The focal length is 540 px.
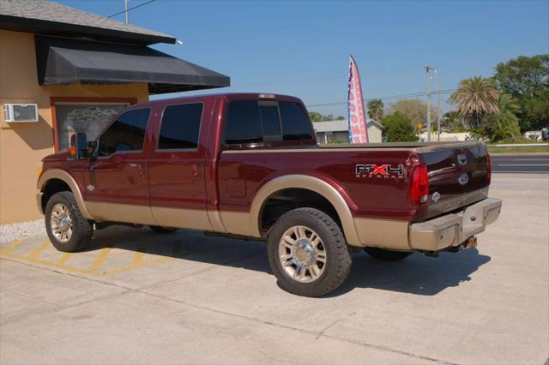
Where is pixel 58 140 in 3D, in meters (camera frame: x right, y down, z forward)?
(-4.29, -0.84, 10.76)

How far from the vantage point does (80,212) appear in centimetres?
768

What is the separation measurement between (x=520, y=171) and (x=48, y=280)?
2013cm

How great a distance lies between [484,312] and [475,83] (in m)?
63.1

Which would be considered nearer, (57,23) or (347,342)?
(347,342)

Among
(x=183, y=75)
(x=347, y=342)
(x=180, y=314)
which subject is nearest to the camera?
(x=347, y=342)

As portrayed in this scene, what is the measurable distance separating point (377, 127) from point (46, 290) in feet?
184

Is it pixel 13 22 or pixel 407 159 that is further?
pixel 13 22

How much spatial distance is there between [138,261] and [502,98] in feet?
224

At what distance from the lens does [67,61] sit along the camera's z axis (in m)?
9.73

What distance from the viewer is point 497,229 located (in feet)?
28.4

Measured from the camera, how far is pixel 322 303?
5254 millimetres

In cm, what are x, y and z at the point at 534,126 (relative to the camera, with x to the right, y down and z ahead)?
(3720, -803, 7725)

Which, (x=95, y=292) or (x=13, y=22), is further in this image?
(x=13, y=22)

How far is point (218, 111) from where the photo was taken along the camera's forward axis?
6.05 metres

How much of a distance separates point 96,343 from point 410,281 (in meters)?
3.33

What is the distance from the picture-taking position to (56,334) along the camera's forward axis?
464 centimetres

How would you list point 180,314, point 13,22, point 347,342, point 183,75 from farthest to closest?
point 183,75 → point 13,22 → point 180,314 → point 347,342

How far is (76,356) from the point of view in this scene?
4188mm

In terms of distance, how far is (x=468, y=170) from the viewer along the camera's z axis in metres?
5.43

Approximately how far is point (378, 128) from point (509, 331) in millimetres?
56879

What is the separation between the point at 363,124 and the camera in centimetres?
1683

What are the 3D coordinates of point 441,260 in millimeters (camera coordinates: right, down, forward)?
(2114, 984, 6852)
